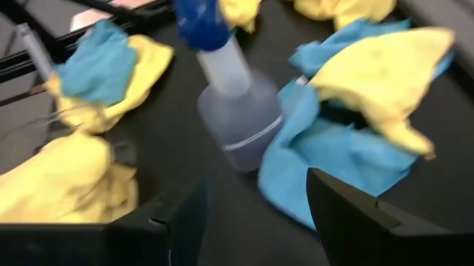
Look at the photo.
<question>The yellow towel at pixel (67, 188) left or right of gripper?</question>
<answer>left</answer>
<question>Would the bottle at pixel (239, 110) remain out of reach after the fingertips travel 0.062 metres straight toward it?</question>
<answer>yes</answer>
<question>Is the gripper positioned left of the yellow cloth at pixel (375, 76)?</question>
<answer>yes</answer>
